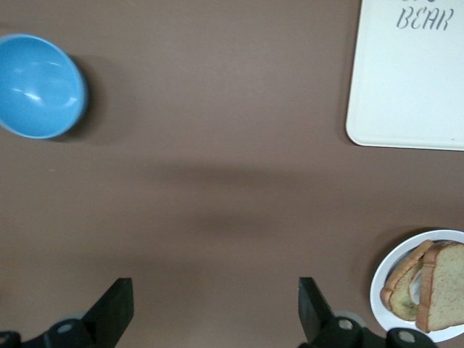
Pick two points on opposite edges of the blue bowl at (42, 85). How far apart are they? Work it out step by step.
Actual size ≈ 13.2 cm
Opposite edges: (43, 39), (43, 138)
Apparent size = 138 - 39 = 99 px
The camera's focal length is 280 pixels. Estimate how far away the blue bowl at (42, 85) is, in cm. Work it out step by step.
Depth = focal length × actual size / apparent size = 280 × 13.2 / 99 = 37.3 cm
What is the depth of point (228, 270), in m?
0.49
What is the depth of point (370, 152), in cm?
45.9
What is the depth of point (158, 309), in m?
0.51
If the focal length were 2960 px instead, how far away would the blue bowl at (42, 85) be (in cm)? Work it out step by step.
Depth = focal length × actual size / apparent size = 2960 × 13.2 / 99 = 394.7 cm
